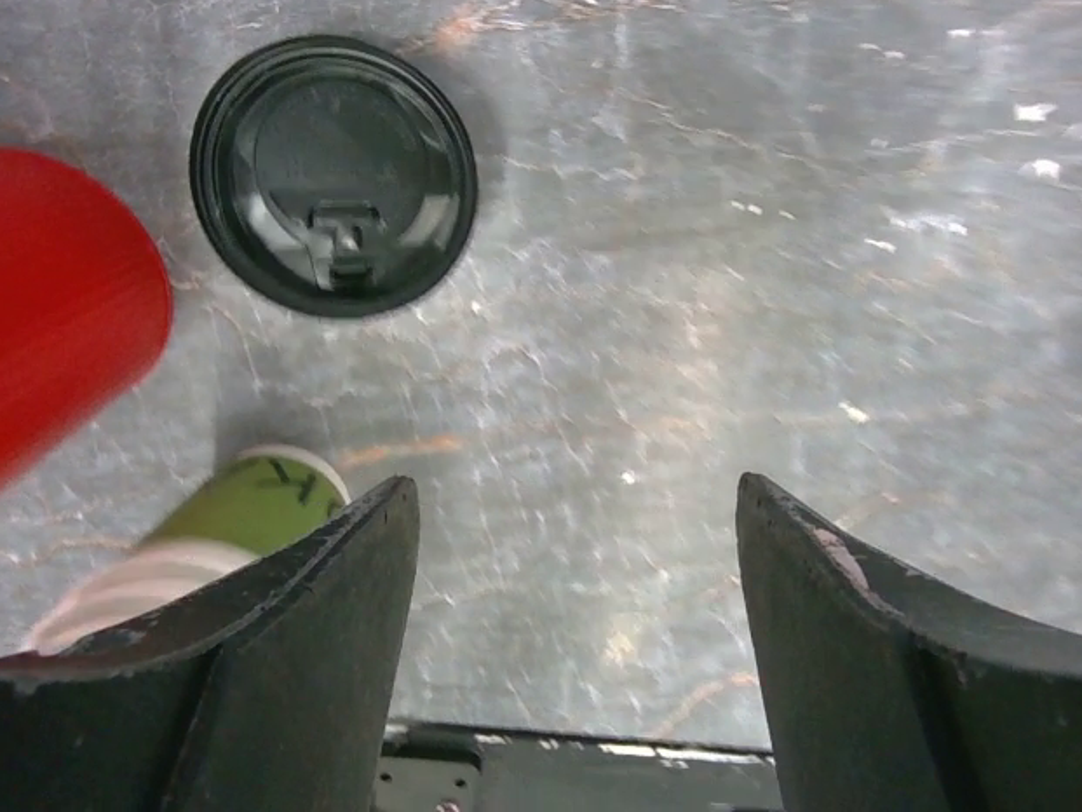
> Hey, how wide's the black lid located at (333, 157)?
Around 9.3 cm across.
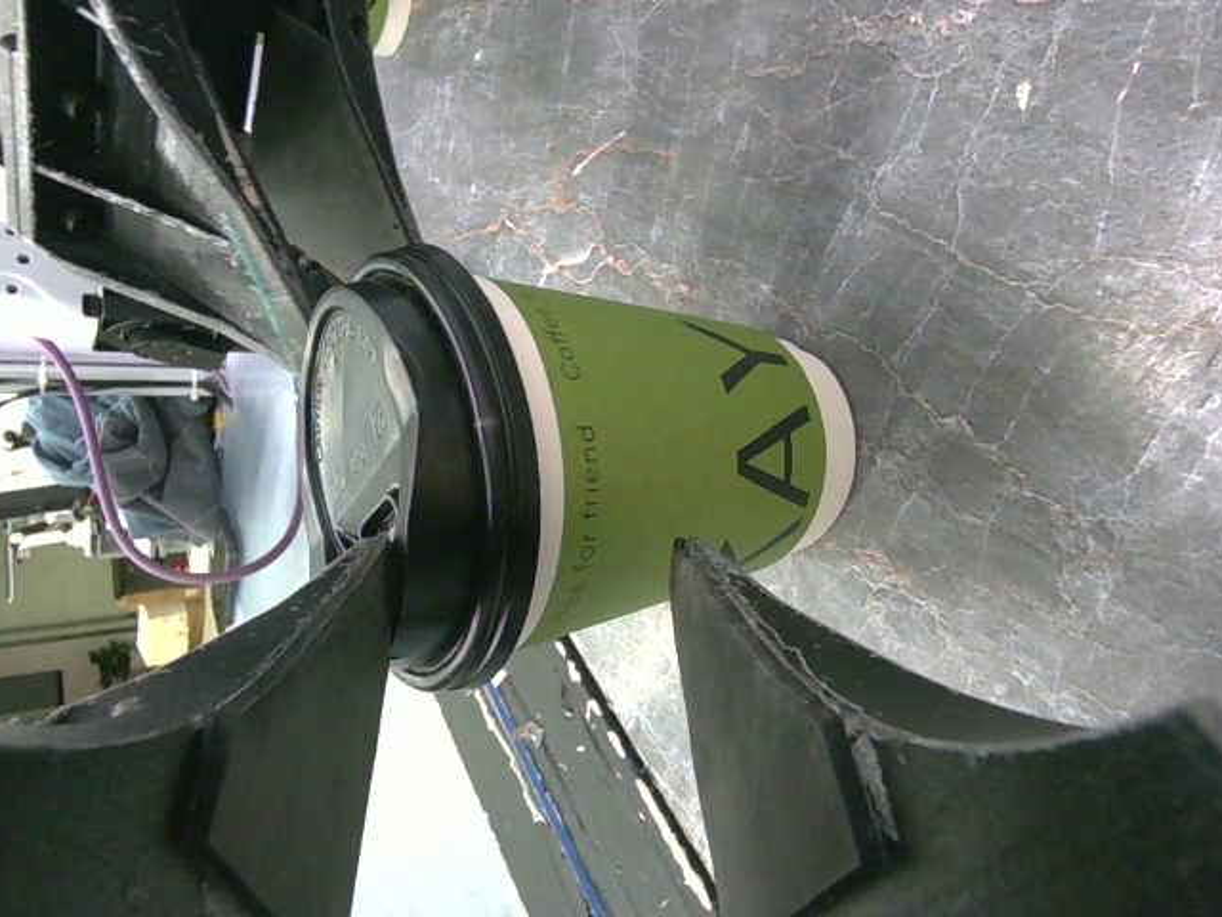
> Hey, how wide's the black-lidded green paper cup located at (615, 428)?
Around 7.0 cm across.
